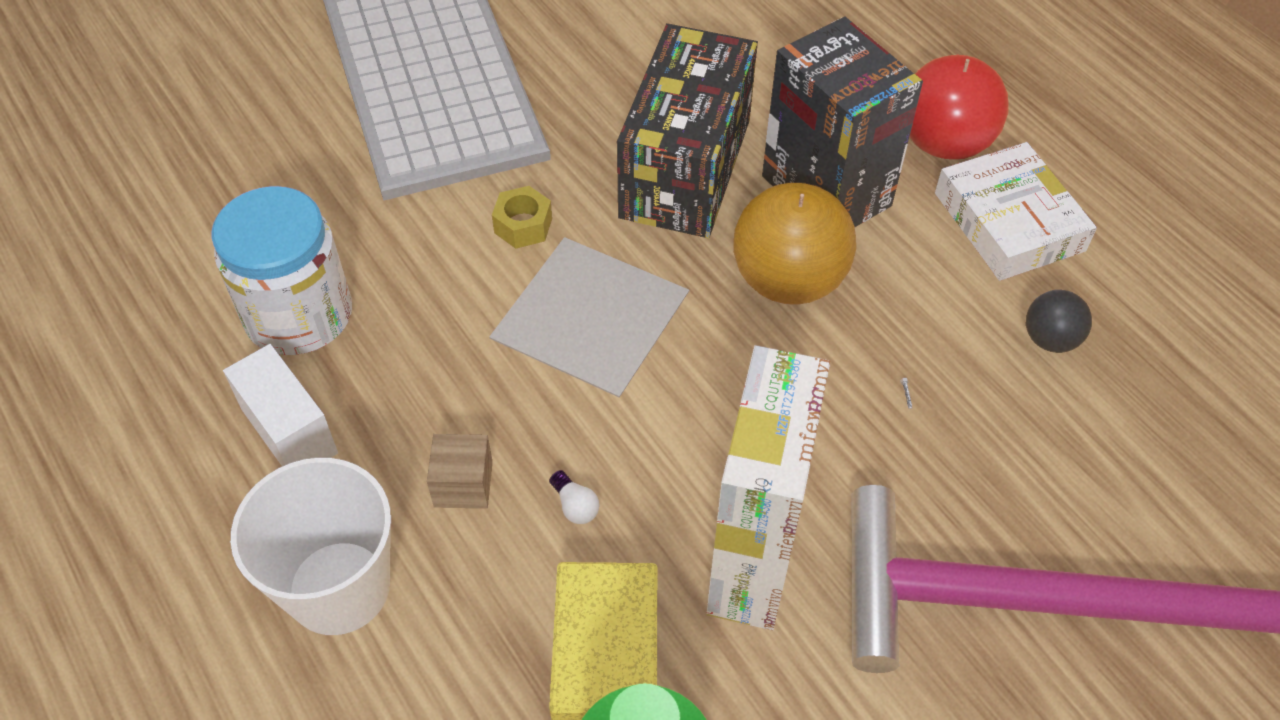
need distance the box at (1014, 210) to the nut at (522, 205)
35.5 cm

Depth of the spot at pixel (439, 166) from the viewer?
93.8 cm

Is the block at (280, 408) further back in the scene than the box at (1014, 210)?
No

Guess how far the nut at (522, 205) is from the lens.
92.2 cm

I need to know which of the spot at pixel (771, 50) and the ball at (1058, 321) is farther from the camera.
The spot at pixel (771, 50)

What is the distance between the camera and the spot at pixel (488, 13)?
103.7 cm

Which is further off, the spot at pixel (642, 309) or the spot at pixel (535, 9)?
The spot at pixel (535, 9)

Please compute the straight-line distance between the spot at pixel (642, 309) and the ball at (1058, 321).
27.9 cm

